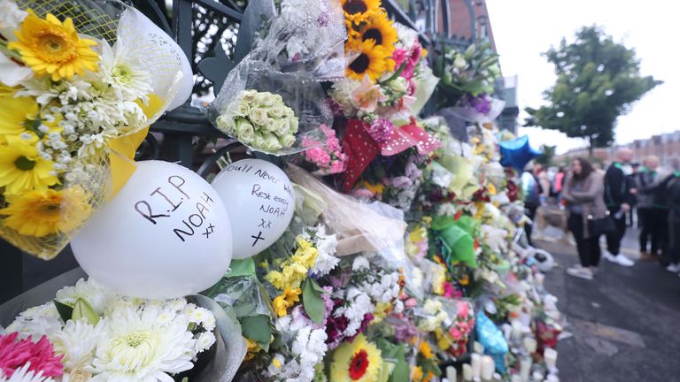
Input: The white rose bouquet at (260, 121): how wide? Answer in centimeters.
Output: It measures about 16.2 centimeters.
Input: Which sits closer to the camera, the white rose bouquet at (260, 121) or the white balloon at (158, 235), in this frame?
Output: Going with the white balloon.
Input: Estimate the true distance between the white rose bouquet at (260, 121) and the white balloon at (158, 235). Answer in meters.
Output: About 0.318 meters, straight-line.
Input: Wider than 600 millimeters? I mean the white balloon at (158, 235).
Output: No.
